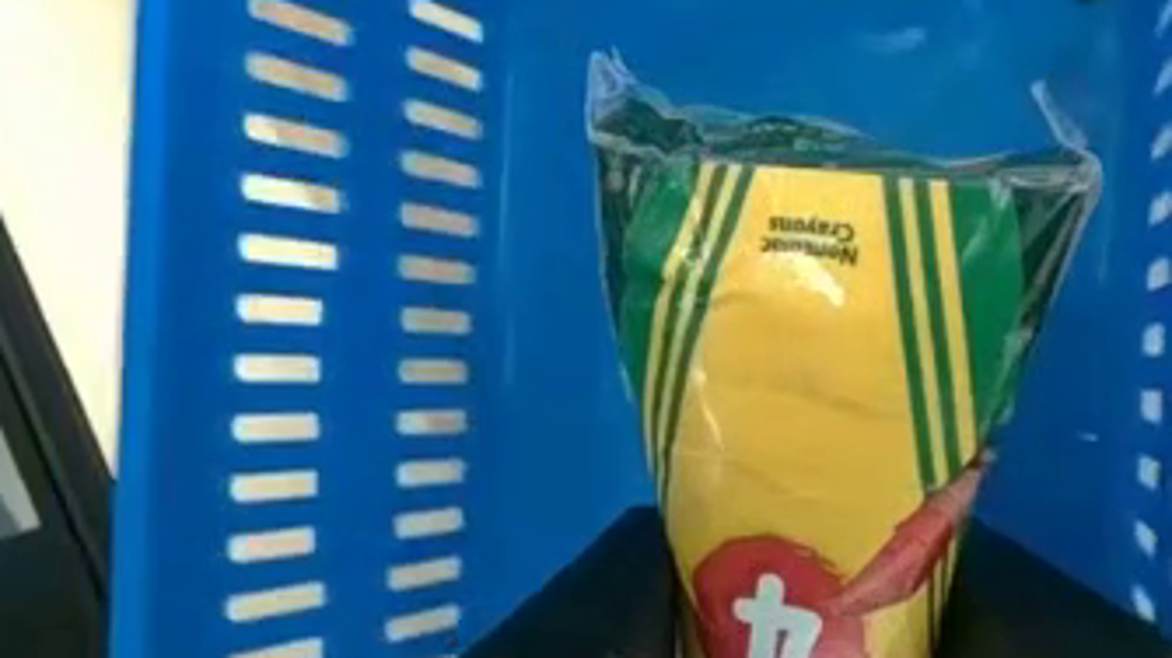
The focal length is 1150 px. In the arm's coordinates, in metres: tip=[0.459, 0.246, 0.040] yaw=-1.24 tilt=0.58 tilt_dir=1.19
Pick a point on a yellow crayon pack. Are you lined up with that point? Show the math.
Yellow crayon pack: at (823, 453)
Spot straight below the gripper: (811, 569)
Gap right in the picture ≈ 0.011 m
Gap up in the picture ≈ 0.013 m
Picture right, in the arm's axes = (cos(yaw), sin(yaw)) = (cos(-1.24), sin(-1.24)) = (0.325, -0.946)
Picture up, in the arm's axes = (-sin(yaw), cos(yaw)) = (0.946, 0.325)
Move = gap right × picture right + gap up × picture up = 0.011 × (0.325, -0.946) + 0.013 × (0.946, 0.325) = (0.016, -0.006) m
Target = tip + move = (0.459, 0.246) + (0.016, -0.006) = (0.475, 0.240) m
Distance to move = √(0.016² + (-0.006)²) = 0.017 m
Lined up (within 0.02 m)? 0.017 < 0.02, so yes
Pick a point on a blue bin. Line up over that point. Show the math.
Blue bin: at (257, 278)
Spot straight below the gripper: (811, 569)
Gap right in the picture ≈ -0.063 m
Gap up in the picture ≈ 0.029 m
Picture right, in the arm's axes = (cos(yaw), sin(yaw)) = (cos(-1.24), sin(-1.24)) = (0.325, -0.946)
Picture up, in the arm's axes = (-sin(yaw), cos(yaw)) = (0.946, 0.325)
Move = gap right × picture right + gap up × picture up = -0.063 × (0.325, -0.946) + 0.029 × (0.946, 0.325) = (0.007, 0.069) m
Target = tip + move = (0.459, 0.246) + (0.007, 0.069) = (0.466, 0.315) m
Distance to move = √(0.007² + 0.069²) = 0.069 m
Lined up already (within 0.02 m)? 0.069 ≥ 0.02, so no
